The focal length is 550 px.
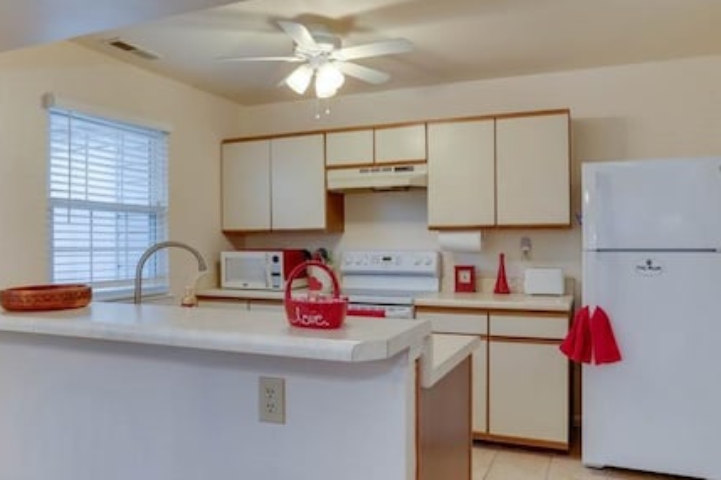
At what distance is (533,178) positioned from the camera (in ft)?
10.8

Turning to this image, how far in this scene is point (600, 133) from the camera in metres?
3.44

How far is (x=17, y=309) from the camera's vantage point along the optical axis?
1.71 meters

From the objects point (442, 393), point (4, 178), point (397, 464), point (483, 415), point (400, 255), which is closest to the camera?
point (397, 464)

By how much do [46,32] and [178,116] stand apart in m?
1.83

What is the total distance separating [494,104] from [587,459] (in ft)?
7.31

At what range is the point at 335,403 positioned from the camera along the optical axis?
143 centimetres

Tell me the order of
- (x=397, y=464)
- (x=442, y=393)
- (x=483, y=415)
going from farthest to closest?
1. (x=483, y=415)
2. (x=442, y=393)
3. (x=397, y=464)

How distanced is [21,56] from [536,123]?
2804 mm

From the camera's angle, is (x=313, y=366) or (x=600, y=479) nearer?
(x=313, y=366)

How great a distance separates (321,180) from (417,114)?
831 mm

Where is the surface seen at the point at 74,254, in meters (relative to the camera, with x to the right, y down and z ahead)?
(-1.59, 0.08, 3.10)

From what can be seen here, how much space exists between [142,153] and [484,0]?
2306mm

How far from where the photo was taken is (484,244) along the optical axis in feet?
12.1

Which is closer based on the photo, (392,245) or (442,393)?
(442,393)

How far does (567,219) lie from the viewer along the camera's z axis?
3223 millimetres

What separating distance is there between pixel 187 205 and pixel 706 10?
3237 millimetres

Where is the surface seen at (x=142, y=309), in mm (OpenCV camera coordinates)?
(-669, 212, 1712)

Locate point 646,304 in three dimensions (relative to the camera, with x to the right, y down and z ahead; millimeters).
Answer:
(1447, 326, 2761)

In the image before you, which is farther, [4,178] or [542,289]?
[542,289]

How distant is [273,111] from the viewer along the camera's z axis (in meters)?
4.35

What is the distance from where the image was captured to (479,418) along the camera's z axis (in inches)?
127

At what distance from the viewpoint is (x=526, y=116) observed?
330 centimetres
